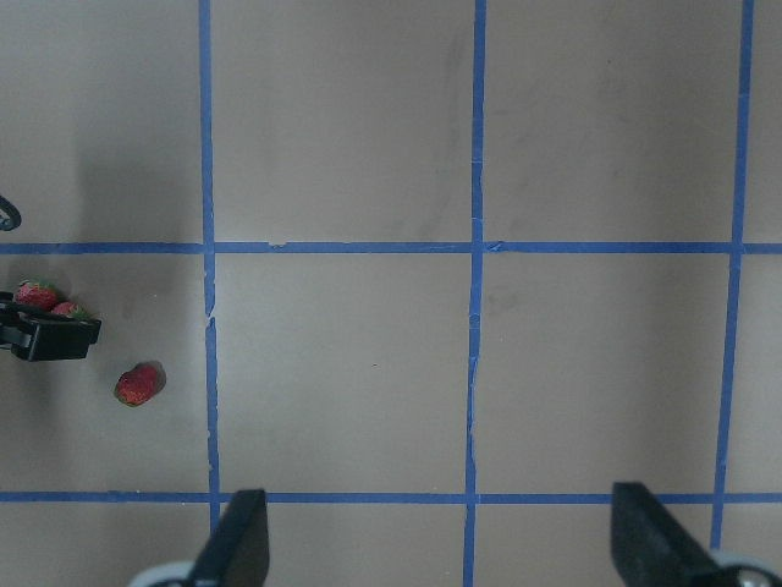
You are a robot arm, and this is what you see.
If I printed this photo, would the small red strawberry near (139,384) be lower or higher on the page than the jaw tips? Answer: higher
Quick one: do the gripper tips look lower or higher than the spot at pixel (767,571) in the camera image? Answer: higher
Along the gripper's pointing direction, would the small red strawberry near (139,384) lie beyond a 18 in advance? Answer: no
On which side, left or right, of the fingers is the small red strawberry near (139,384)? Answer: left
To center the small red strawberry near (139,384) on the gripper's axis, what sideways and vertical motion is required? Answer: left 9.5 in / down 2.3 in
